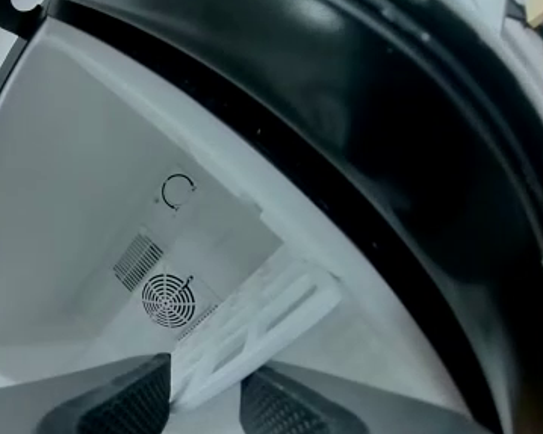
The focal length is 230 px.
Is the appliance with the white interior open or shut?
It is open.
Can you measure pixel x=26, y=145 to the round fan at x=165, y=298? In centimetres, please.
24.0cm
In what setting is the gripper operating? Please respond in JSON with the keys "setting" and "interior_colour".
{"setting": "inside an appliance compartment", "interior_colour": "white"}
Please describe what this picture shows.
The picture shows a gripper with dark textured pads at a white slatted rack inside a white compartment with a round vent on its back wall and a glossy black rim.
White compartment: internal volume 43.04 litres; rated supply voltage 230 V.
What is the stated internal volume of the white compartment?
The stated internal volume of the white compartment is 43.04 litres.
